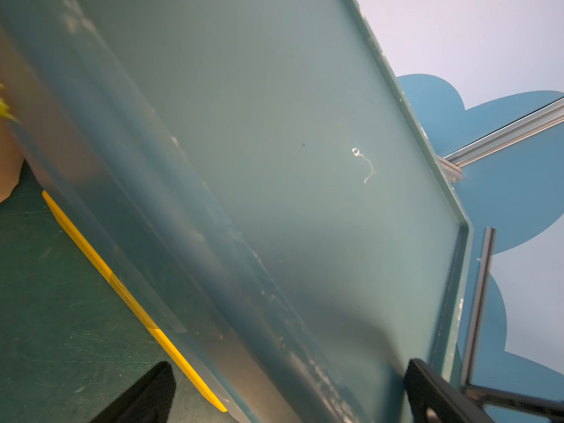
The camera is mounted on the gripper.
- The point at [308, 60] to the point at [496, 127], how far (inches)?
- About 26.1 in.
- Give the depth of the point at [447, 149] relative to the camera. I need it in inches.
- About 24.0 in.
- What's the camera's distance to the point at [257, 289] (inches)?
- About 2.6 in.
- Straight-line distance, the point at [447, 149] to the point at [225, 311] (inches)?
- About 28.8 in.
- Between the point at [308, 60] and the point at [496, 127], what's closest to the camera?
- The point at [308, 60].
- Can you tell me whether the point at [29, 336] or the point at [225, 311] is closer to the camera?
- The point at [225, 311].
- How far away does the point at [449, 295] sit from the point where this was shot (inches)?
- About 5.6 in.
